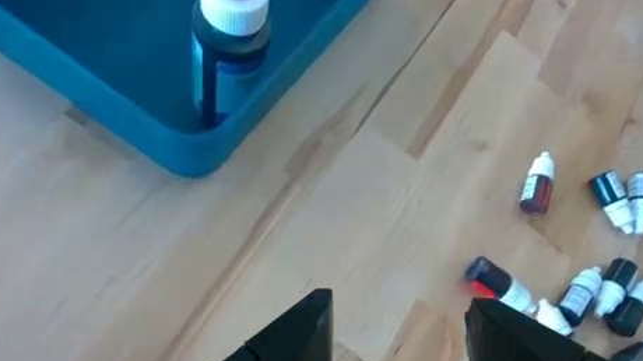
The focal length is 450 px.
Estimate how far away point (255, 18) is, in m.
0.189
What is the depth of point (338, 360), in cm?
24.5
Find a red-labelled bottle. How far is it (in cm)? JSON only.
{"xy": [541, 177], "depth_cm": 30.9}
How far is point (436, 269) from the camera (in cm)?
28.1
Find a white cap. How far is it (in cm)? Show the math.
Position in the image: (236, 16)
Opposite edges: (200, 6), (267, 6)
Apparent size = 267 − 200 = 67 px
Real size ≈ 2.7 cm
Depth = focal length × real size ÷ apparent size = 450 × 2.7 ÷ 67 = 18.1 cm
